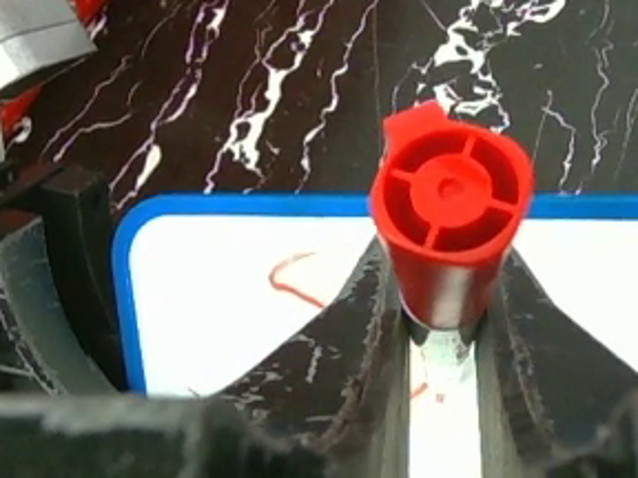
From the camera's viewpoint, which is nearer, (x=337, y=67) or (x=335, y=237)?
(x=335, y=237)

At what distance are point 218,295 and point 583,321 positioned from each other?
98 millimetres

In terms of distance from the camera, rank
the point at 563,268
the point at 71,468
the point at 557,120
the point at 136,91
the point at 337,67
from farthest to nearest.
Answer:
the point at 136,91, the point at 337,67, the point at 557,120, the point at 563,268, the point at 71,468

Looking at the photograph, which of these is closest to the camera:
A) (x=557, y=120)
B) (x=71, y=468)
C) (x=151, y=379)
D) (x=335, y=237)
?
(x=71, y=468)

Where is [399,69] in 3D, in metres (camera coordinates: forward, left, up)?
(0.446, -0.042, 0.088)

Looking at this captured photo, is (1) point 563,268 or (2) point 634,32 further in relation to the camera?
(2) point 634,32

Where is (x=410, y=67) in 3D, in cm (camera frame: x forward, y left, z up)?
(44.4, -4.8, 8.9)

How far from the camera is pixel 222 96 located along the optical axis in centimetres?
48.5

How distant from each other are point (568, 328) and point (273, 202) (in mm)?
147

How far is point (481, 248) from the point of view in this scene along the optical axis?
8.1 cm

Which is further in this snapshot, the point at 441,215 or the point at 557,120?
the point at 557,120

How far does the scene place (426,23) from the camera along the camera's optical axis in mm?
453

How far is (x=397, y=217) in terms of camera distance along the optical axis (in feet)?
0.270

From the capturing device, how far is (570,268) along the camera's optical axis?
0.659ft

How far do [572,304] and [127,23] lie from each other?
1.350ft

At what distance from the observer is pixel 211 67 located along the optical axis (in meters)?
0.498

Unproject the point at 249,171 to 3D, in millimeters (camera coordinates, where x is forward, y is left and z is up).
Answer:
(453, 34, 35)

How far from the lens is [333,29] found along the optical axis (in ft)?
1.566

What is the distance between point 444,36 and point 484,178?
0.384 m

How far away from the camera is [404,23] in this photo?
0.459 m

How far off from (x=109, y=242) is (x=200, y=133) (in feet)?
0.676

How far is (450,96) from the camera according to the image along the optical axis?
426mm

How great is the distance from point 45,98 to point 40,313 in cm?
32.1
